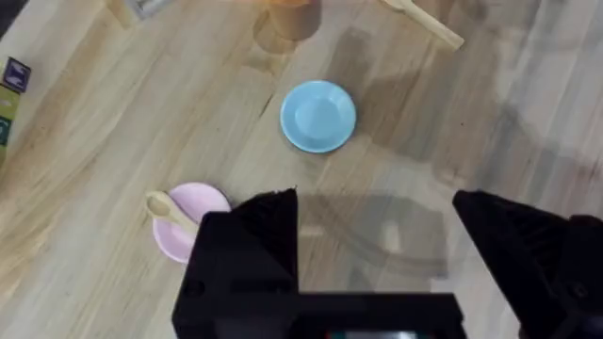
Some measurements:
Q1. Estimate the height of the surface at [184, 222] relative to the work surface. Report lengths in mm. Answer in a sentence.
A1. The surface at [184, 222] is 17 mm above the work surface.

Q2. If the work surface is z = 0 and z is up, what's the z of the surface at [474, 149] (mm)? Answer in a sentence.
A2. Relative to the work surface, the height of the surface at [474, 149] is 0 mm.

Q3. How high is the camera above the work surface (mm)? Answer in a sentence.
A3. The camera is 352 mm above the work surface.

